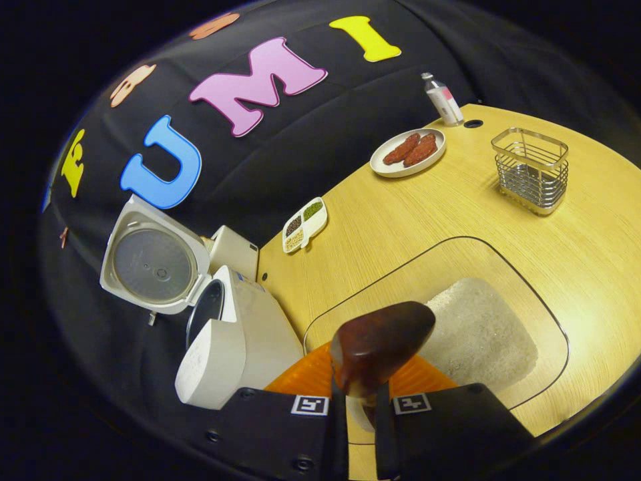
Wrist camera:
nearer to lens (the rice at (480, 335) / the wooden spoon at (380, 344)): wooden spoon
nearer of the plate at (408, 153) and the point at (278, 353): point at (278, 353)
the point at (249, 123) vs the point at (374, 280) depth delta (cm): 21.0
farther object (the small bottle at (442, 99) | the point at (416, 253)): small bottle at (442, 99)
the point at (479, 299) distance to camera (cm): 19.0
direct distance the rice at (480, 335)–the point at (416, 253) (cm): 16.9
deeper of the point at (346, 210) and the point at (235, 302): point at (346, 210)
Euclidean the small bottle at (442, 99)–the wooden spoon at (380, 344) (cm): 59.5
